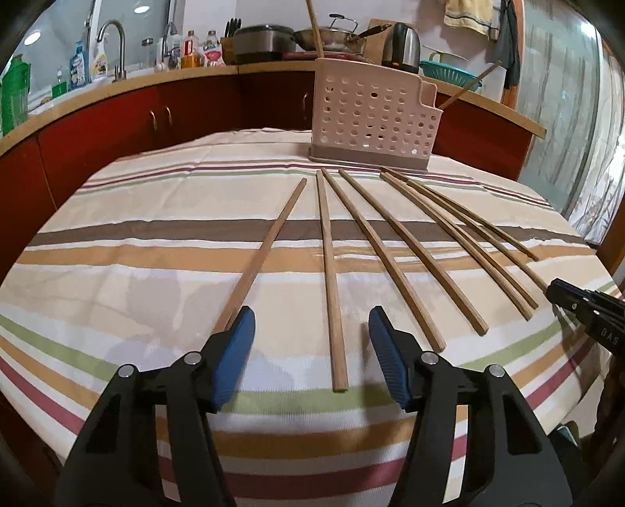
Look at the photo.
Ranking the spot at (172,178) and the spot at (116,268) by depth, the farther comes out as the spot at (172,178).
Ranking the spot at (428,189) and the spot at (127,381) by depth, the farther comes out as the spot at (428,189).
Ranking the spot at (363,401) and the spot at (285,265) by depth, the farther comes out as the spot at (285,265).
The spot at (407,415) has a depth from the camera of 90 millimetres.
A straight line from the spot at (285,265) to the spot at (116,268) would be 138 millimetres long.
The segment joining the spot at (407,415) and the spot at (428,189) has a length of 261 millimetres.
